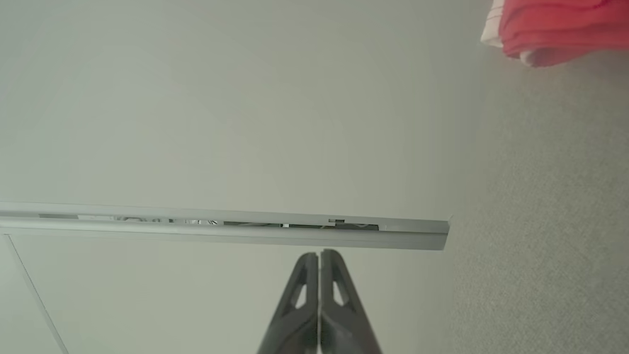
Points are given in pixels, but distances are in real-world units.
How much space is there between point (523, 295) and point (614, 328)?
0.08 metres

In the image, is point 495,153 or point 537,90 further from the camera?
point 495,153

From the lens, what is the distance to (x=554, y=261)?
0.681ft

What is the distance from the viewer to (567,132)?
0.709ft

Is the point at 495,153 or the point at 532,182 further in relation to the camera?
the point at 495,153

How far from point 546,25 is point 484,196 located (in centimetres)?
21.1

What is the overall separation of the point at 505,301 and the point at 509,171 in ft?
0.34

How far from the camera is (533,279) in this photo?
0.23 metres

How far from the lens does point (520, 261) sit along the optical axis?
0.24 meters

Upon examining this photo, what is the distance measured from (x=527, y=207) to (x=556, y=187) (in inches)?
1.28

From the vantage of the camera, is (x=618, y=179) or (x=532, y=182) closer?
(x=618, y=179)

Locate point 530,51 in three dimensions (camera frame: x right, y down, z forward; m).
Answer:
(0.100, -0.058, 0.168)

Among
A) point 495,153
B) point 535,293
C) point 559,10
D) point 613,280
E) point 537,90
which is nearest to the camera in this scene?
point 559,10

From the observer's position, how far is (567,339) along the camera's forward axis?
0.18 m

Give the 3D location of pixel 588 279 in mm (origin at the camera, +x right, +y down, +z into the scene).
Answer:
(148, 55, 178)

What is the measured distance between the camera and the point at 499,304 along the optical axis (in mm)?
264

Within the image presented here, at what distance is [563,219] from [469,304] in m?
0.15

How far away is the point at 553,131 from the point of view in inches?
9.09

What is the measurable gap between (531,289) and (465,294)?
11.8 cm

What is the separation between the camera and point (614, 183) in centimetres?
17.2

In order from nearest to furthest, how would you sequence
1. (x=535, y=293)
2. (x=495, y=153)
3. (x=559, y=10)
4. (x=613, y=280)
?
(x=559, y=10), (x=613, y=280), (x=535, y=293), (x=495, y=153)

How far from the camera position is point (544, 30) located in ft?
0.47

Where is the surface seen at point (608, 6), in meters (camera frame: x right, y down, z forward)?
(0.089, -0.052, 0.109)
